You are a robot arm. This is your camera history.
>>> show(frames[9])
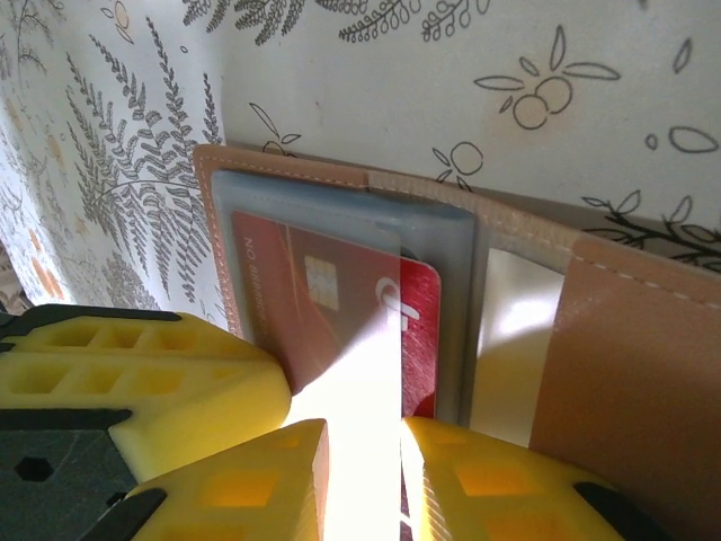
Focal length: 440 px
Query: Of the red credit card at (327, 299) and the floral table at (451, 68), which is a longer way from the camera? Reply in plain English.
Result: It would be the red credit card.
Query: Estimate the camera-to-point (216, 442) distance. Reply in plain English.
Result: It's about 9.7 cm away.
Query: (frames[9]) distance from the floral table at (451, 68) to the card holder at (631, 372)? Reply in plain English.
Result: Roughly 5.2 cm.
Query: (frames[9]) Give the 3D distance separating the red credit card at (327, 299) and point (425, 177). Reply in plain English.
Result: Straight line: 3.2 cm.
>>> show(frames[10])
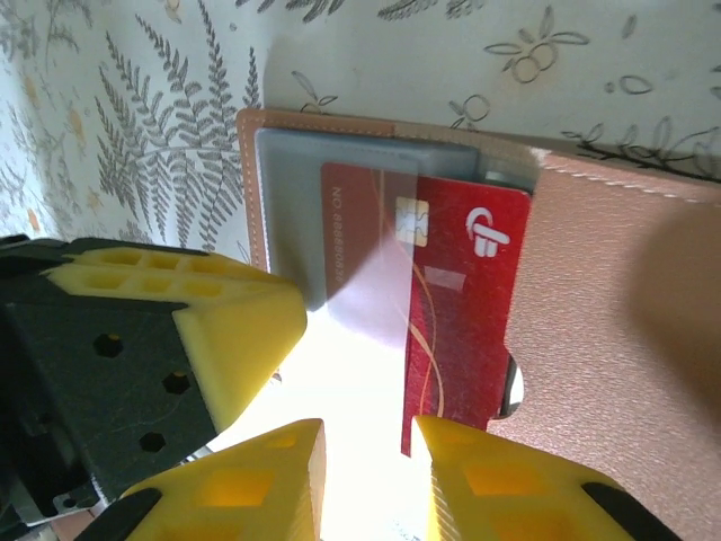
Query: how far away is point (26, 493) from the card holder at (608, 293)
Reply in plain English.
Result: Roughly 14.5 cm.
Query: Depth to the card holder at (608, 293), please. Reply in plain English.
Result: 9.0 cm from the camera.
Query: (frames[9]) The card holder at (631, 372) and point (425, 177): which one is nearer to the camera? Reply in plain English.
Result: The card holder at (631, 372) is the nearer one.
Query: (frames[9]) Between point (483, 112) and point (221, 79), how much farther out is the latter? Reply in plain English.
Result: Point (221, 79) sits 4.1 cm further back.
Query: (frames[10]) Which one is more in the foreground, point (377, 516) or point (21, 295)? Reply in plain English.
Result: The closer one is point (21, 295).
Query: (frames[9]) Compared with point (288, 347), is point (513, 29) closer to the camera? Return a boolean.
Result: true
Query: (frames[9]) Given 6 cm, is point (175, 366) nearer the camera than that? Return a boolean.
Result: false
